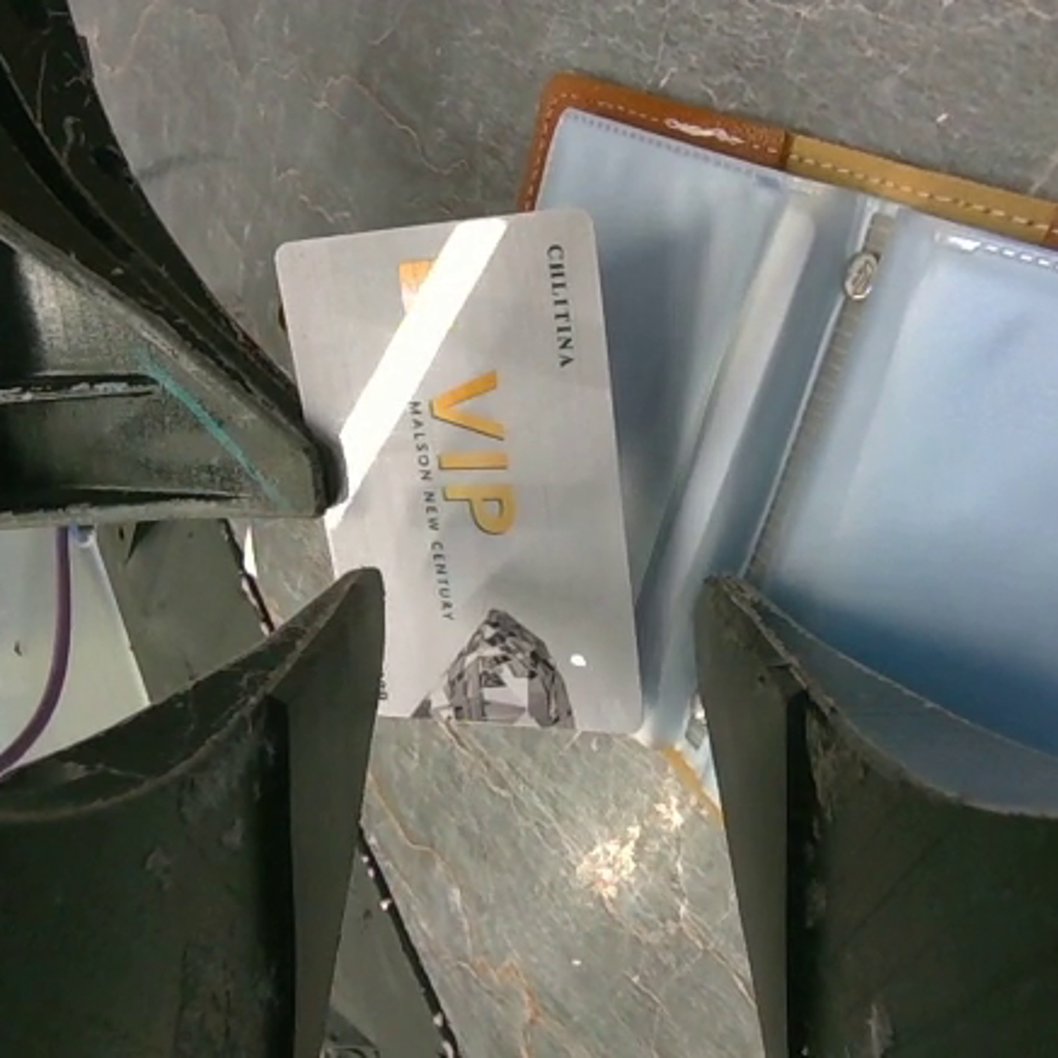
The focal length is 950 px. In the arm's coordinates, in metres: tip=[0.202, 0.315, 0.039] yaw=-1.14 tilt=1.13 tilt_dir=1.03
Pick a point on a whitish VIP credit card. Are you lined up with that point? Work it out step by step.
Whitish VIP credit card: pixel (449, 349)
Going straight down, the gripper lands at: (570, 587)
Gap right in the picture: about -0.009 m
Gap up in the picture: about 0.037 m
Picture right, in the arm's axes = (cos(yaw), sin(yaw)) = (cos(-1.14), sin(-1.14)) = (0.418, -0.909)
Picture up, in the arm's axes = (-sin(yaw), cos(yaw)) = (0.909, 0.418)
Move = gap right * picture right + gap up * picture up = -0.009 * (0.418, -0.909) + 0.037 * (0.909, 0.418) = (0.030, 0.024) m
Goal = tip + move = (0.202, 0.315) + (0.030, 0.024) = (0.232, 0.339) m
Length of the move = sqrt(0.030^2 + 0.024^2) = 0.038 m
Lined up (within 0.02 m)? 0.038 >= 0.02, so no
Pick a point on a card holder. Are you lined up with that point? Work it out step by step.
Card holder: pixel (1015, 466)
Going straight down, the gripper lands at: (570, 587)
Gap right in the picture: about 0.065 m
Gap up in the picture: about 0.020 m
Picture right, in the arm's axes = (cos(yaw), sin(yaw)) = (cos(-1.14), sin(-1.14)) = (0.418, -0.909)
Picture up, in the arm's axes = (-sin(yaw), cos(yaw)) = (0.909, 0.418)
Move = gap right * picture right + gap up * picture up = 0.065 * (0.418, -0.909) + 0.020 * (0.909, 0.418) = (0.045, -0.051) m
Goal = tip + move = (0.202, 0.315) + (0.045, -0.051) = (0.247, 0.264) m
Length of the move = sqrt(0.045^2 + (-0.051)^2) = 0.068 m
Lined up (within 0.02 m)? 0.068 >= 0.02, so no
